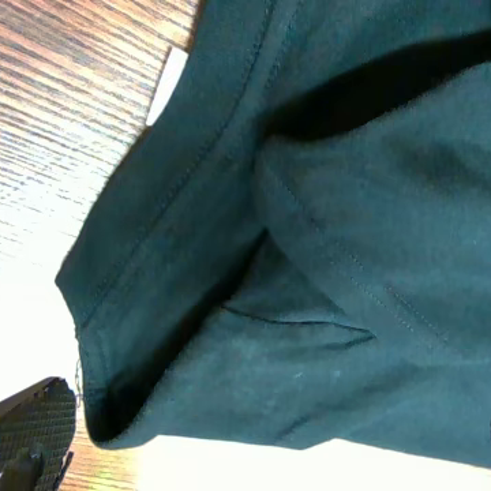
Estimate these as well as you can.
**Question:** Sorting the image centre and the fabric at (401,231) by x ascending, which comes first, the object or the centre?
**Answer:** the centre

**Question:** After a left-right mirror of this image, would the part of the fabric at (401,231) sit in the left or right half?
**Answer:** left

